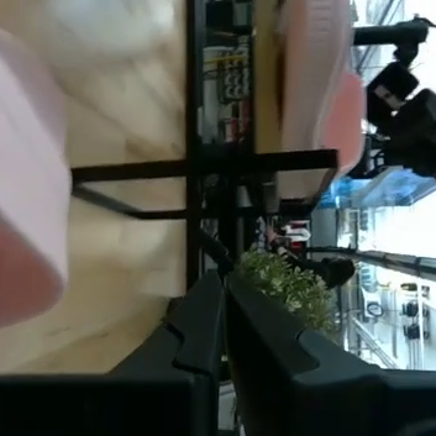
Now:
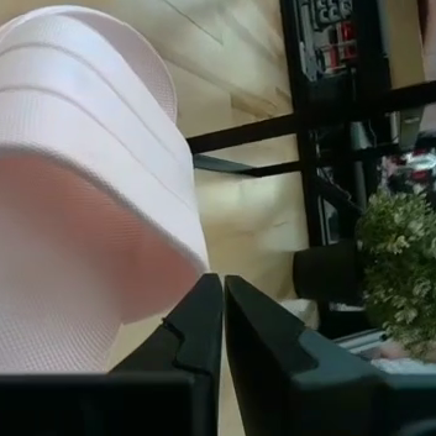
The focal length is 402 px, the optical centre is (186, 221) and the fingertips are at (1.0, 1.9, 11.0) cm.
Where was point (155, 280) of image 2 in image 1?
[14, 294]
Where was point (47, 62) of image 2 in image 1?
out of view
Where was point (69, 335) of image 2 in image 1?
out of view
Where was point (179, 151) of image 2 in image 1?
[58, 172]
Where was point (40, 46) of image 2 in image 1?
out of view
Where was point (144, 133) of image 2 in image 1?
[24, 147]
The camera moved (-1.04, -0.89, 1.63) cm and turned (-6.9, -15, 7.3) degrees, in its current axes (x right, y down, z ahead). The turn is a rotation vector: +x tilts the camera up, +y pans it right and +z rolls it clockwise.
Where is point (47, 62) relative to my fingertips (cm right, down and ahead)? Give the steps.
Same point in image 1: out of view, so can't triangulate
Estimated depth ≈ 11.6 cm
Right of the camera = (x - centre x) · depth / focal length = (47 - 186) · 11.6 / 402 = -4.0 cm
Down from the camera = (y - centre y) · depth / focal length = (62 - 221) · 11.6 / 402 = -4.6 cm
Offset = (right, down, depth) - fingertips = (-4.0, -4.6, 11.6) - (1.0, 1.9, 11.0) = (-5.0, -6.5, 0.6) cm
Would the fingertips close on that exact spot? no
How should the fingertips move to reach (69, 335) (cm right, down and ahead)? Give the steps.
Same point in image 1: out of view, so can't triangulate
Estimated depth ≈ 15.4 cm
Right of the camera = (x - centre x) · depth / focal length = (69 - 186) · 15.4 / 402 = -4.5 cm
Down from the camera = (y - centre y) · depth / focal length = (335 - 221) · 15.4 / 402 = 4.4 cm
Offset = (right, down, depth) - fingertips = (-4.5, 4.4, 15.4) - (1.0, 1.9, 11.0) = (-5.5, 2.5, 4.4) cm
Would the fingertips close on that exact spot? no
